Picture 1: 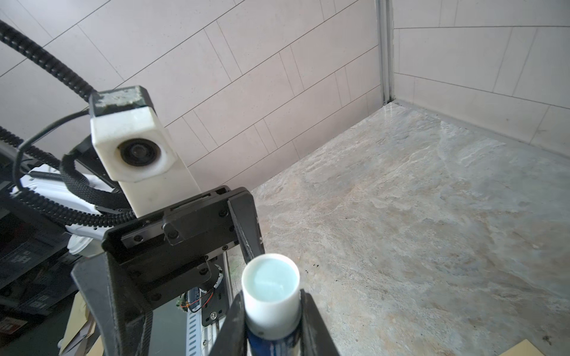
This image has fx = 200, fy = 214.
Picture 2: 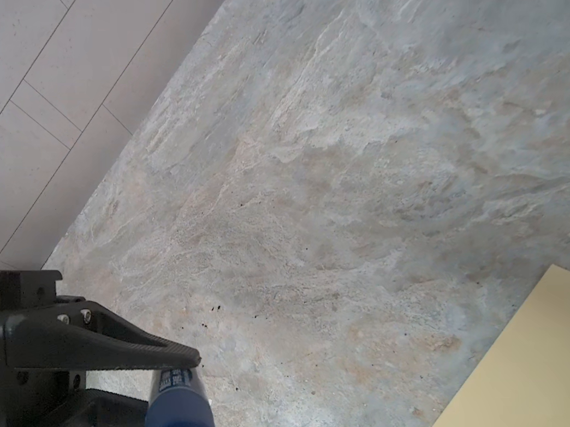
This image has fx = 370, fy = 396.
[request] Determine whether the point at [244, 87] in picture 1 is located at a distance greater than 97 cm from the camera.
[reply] No.
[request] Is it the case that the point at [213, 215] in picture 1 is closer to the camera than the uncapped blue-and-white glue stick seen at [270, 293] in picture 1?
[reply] No.
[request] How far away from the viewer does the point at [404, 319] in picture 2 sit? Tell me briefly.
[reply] Estimated at 36.5 cm.
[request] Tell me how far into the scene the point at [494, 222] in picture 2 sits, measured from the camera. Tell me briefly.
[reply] Its depth is about 38.4 cm.
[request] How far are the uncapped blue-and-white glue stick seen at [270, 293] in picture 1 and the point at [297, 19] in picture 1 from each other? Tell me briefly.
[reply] 68.3 cm or so.
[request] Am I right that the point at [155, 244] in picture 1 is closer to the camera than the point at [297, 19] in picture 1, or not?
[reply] Yes.
